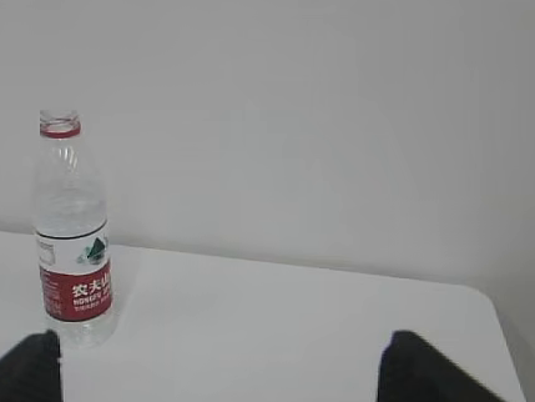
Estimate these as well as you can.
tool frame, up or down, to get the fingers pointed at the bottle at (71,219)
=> down
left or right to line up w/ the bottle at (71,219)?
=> left
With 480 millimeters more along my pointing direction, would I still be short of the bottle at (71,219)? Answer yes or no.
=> no
